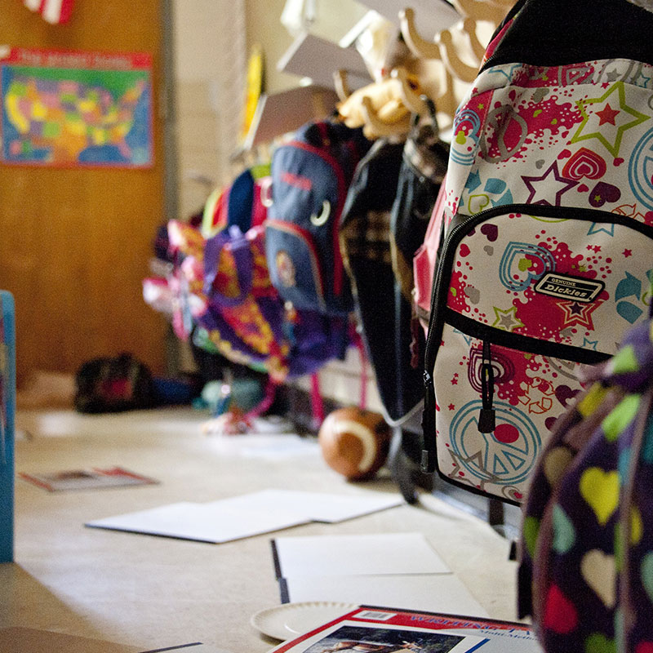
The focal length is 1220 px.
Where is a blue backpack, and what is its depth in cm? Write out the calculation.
Location: (311, 215)
Edges: (304, 308), (319, 121)
Apparent size = sqrt((319 - 304)^2 + (308 - 121)^2) = 188 px
Actual size ≈ 36.3 cm
Depth = focal length * actual size / apparent size = 1220 * 36.3 / 188 = 235.6 cm
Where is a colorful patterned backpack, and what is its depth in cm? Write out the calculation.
Location: (260, 313)
Edges: (205, 246), (316, 370)
Apparent size = sqrt((316 - 205)^2 + (370 - 246)^2) = 166 px
Actual size ≈ 37.9 cm
Depth = focal length * actual size / apparent size = 1220 * 37.9 / 166 = 278.5 cm
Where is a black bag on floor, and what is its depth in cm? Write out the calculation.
Location: (113, 385)
Edges: (76, 388), (153, 382)
Apparent size = sqrt((153 - 76)^2 + (388 - 382)^2) = 77 px
Actual size ≈ 23.6 cm
Depth = focal length * actual size / apparent size = 1220 * 23.6 / 77 = 373.9 cm
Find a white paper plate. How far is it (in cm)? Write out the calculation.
Location: (297, 617)
Edges: (252, 625), (357, 606)
Apparent size = sqrt((357 - 252)^2 + (625 - 606)^2) = 107 px
Actual size ≈ 14.5 cm
Depth = focal length * actual size / apparent size = 1220 * 14.5 / 107 = 165.3 cm
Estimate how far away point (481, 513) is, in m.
2.13
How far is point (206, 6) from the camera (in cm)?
443.3
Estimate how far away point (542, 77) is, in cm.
155.7
